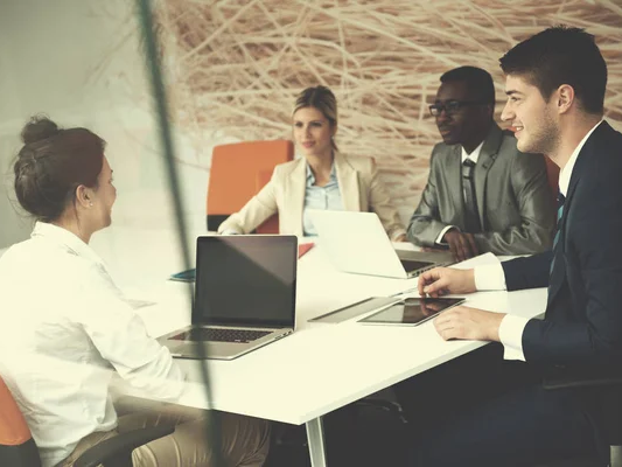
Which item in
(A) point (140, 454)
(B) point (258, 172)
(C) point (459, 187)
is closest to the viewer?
(A) point (140, 454)

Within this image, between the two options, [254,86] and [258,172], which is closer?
[258,172]

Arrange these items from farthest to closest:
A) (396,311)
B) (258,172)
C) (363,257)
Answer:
(258,172)
(363,257)
(396,311)

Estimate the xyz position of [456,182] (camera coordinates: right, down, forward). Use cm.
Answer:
(56, -20, 310)

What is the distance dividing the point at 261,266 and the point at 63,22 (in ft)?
5.15

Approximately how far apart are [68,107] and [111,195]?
5cm

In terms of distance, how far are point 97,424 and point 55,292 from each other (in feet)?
0.99

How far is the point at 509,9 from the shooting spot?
13.7 ft

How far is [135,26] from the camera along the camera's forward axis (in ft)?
1.21

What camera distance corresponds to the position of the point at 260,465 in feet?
5.33

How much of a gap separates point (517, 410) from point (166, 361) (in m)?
1.25

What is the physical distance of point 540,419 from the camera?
5.51 ft

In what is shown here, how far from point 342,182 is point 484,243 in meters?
0.91

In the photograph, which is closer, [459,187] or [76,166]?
[76,166]

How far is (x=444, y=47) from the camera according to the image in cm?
438

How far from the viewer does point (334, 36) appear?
4741 mm

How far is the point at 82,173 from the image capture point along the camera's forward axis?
578mm

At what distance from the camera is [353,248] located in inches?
99.1

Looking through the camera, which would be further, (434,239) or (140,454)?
(434,239)

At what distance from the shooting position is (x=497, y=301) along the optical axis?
2.10 m

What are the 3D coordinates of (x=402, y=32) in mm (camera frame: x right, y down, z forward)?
(512, -1132, 4504)

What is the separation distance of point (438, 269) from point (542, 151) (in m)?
0.47

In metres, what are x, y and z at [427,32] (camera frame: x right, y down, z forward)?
(0.64, -1.11, 4.42)
